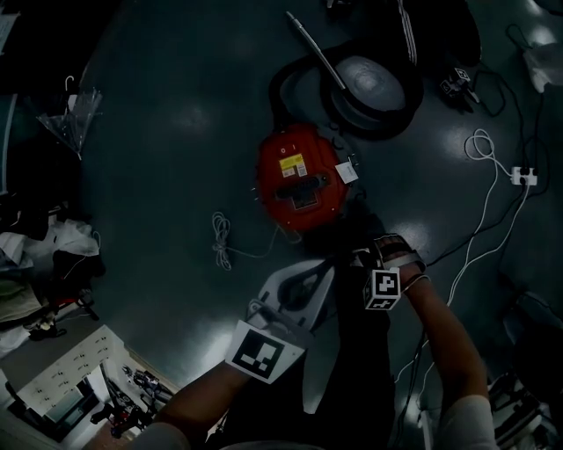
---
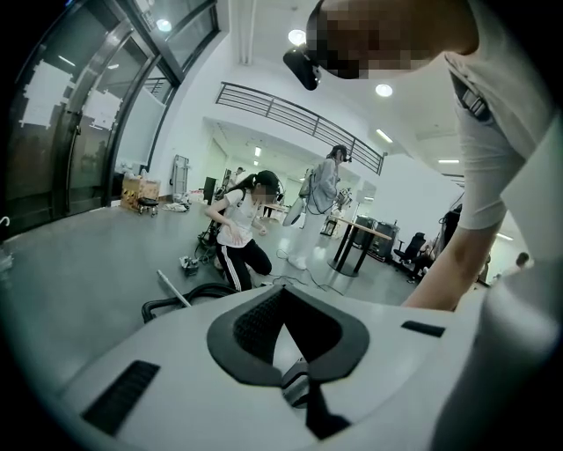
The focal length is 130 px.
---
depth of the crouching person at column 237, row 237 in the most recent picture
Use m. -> 1.02 m.
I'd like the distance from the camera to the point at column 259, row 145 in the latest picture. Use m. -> 4.62 m.
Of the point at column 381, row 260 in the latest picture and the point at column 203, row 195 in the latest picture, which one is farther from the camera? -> The point at column 203, row 195 in the latest picture.
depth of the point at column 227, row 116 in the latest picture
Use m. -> 2.97 m.
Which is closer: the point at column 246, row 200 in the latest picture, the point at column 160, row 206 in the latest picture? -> The point at column 246, row 200 in the latest picture.
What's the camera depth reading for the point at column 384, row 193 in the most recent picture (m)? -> 4.26 m.
